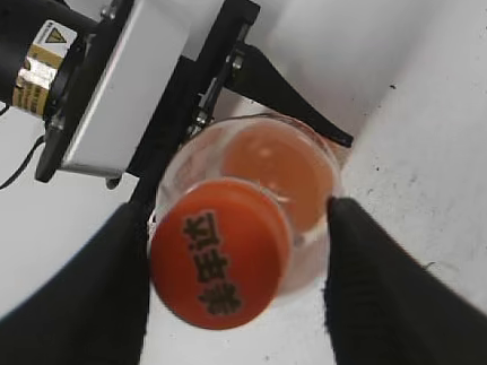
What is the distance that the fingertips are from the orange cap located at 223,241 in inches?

0.2

